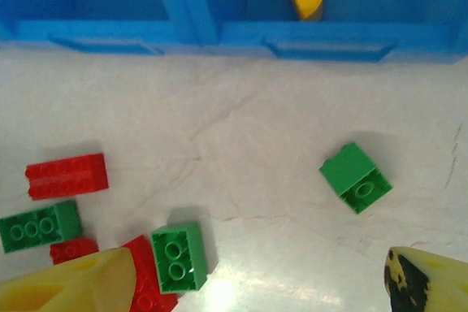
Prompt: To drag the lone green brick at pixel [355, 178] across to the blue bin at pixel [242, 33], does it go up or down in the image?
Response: Up

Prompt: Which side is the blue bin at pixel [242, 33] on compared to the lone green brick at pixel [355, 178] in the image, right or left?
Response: Left

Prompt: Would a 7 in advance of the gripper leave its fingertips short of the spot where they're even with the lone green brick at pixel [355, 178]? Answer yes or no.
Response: No

